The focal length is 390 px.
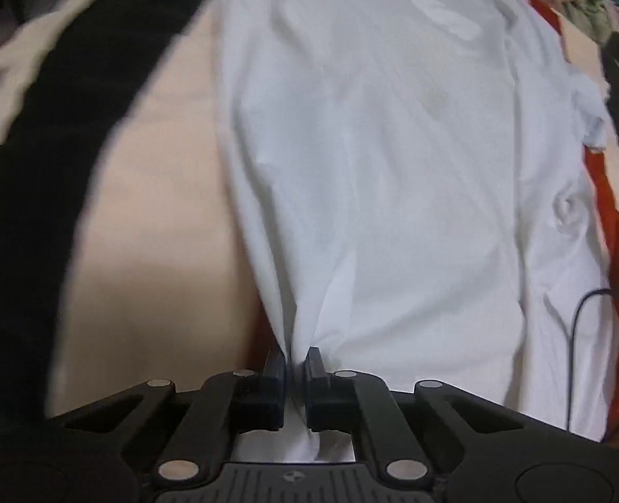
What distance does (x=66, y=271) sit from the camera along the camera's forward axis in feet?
0.53

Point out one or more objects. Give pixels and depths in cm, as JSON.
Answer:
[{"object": "white shirt", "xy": [369, 150], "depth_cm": 23.2}]

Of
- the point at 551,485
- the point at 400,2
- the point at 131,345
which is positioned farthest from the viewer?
the point at 400,2

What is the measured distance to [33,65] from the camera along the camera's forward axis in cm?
19.1

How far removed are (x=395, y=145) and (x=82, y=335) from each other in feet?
0.68

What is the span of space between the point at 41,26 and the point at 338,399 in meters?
0.31

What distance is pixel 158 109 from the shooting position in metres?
0.21

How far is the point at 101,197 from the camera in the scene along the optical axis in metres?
0.18

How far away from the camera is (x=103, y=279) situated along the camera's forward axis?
16.6cm

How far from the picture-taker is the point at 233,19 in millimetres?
253

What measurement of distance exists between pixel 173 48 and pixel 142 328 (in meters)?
0.18

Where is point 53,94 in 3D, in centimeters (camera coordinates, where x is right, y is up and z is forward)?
(-15.5, 9.8, 18.7)

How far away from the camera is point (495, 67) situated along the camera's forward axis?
0.34 m

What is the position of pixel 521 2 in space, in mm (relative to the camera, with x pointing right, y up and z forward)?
(339, 396, 458)

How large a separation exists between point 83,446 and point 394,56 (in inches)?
12.89

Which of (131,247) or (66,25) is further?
(66,25)

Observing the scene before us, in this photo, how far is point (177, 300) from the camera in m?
0.18

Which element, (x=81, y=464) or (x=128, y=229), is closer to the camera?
(x=81, y=464)
